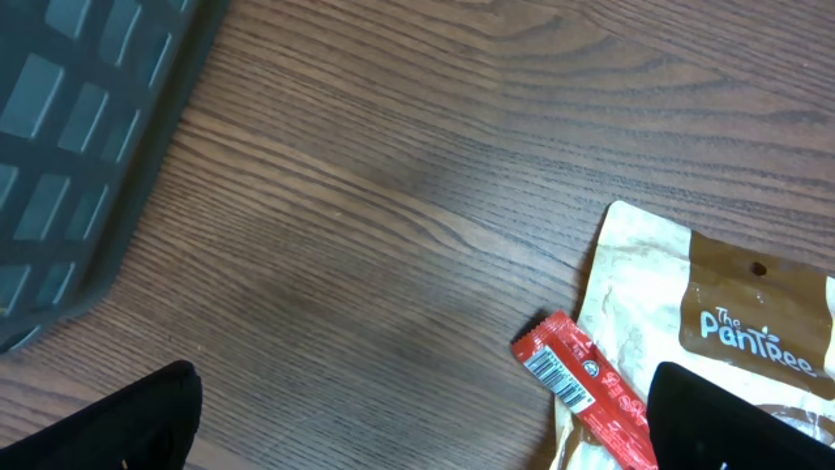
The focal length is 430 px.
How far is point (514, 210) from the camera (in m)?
0.22
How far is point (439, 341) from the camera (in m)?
0.22
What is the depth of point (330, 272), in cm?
22.4
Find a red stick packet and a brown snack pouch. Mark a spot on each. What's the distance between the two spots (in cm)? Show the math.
Red stick packet: pixel (557, 353), depth ≈ 20.5 cm
Brown snack pouch: pixel (697, 302), depth ≈ 20.0 cm
Difference across the image ≈ 7.0 cm
Depth difference = 20.5 - 20.0 = 0.5 cm
Straight-line distance = √(difference across the image² + depth difference²) = √(7.0² + 0.5²) = 7.0 cm
